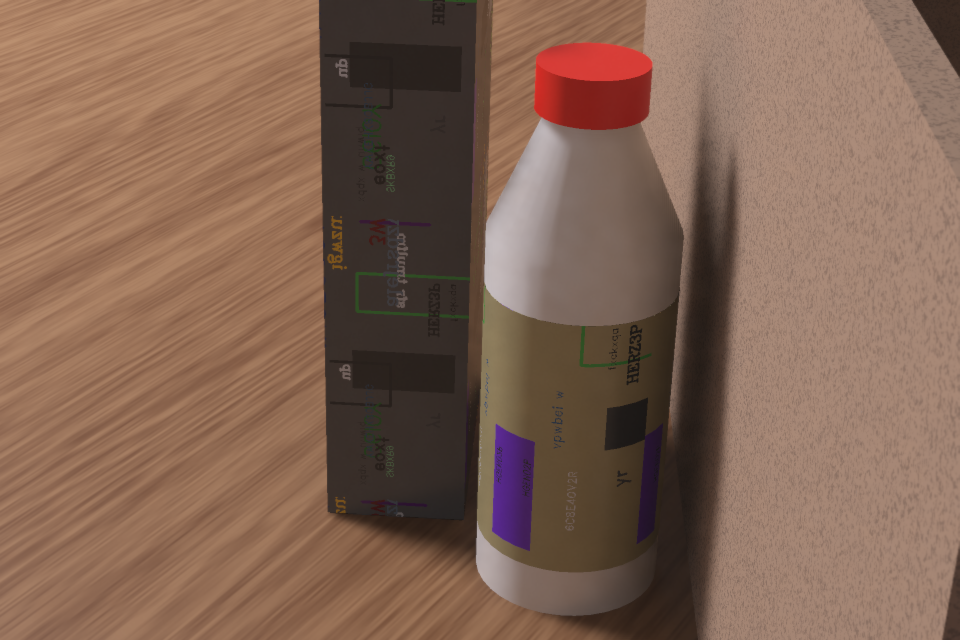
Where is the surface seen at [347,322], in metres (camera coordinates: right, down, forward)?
(-0.039, 0.001, 0.514)

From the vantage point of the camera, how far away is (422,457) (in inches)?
21.00

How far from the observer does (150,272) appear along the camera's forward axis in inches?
27.26

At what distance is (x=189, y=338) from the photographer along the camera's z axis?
2.115ft

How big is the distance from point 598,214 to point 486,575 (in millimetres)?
122

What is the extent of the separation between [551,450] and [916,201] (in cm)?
24.3

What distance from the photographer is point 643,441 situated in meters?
0.484

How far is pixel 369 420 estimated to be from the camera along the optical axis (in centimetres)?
52.9

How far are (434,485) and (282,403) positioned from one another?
0.089 meters

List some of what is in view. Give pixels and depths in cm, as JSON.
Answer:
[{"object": "bottle", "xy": [578, 344], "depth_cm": 46.2}]

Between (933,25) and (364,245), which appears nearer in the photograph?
(364,245)

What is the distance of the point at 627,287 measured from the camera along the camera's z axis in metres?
0.457

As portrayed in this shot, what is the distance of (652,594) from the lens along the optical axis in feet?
1.681

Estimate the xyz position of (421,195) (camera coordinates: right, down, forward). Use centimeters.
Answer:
(-1.6, -3.5, 49.4)

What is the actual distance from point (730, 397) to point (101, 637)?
186 mm

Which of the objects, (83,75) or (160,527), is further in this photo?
(83,75)

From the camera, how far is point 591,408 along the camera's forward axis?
1.546 ft

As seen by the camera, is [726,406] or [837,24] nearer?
[837,24]
